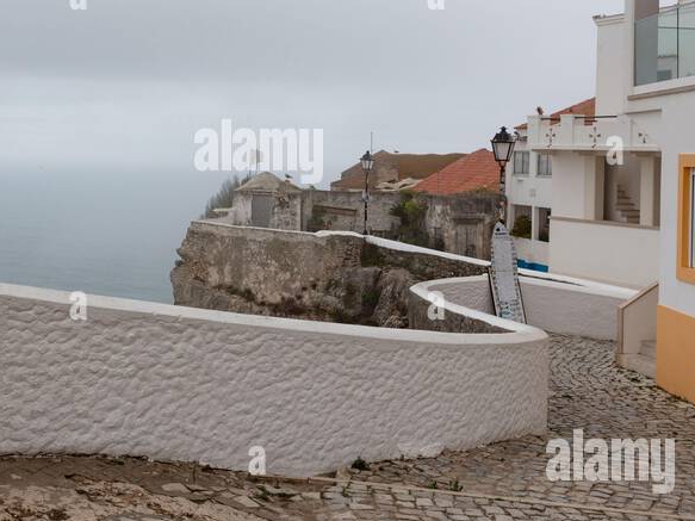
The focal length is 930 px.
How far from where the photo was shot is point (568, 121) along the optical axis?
90.8 feet

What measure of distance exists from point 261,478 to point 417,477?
154 cm

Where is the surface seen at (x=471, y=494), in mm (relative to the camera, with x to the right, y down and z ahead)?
(932, 1784, 7418)

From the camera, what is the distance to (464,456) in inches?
354

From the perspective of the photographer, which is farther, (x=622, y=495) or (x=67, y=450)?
(x=622, y=495)

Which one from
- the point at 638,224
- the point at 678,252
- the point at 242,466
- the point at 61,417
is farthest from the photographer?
the point at 638,224

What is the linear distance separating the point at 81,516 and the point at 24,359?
130 centimetres

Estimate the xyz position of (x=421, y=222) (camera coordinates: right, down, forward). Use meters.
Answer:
(2.97, -1.60, 38.87)

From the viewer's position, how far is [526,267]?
29514 mm

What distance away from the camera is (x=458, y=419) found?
29.7 feet

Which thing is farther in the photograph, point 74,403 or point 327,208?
point 327,208

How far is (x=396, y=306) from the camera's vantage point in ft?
75.7

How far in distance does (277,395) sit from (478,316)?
6.00m

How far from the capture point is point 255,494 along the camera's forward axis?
21.6 feet

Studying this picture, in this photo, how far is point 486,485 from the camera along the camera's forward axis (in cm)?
804

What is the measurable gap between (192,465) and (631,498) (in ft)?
11.4

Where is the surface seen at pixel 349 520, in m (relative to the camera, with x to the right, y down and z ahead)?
(0.00, 1.73, 6.39)

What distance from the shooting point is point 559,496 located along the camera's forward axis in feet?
25.4

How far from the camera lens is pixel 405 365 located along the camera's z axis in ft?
27.5

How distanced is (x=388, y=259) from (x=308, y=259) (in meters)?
3.23

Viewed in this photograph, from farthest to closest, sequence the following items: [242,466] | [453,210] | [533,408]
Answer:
[453,210], [533,408], [242,466]

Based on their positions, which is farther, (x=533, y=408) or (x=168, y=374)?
(x=533, y=408)

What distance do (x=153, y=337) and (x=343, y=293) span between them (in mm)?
19928
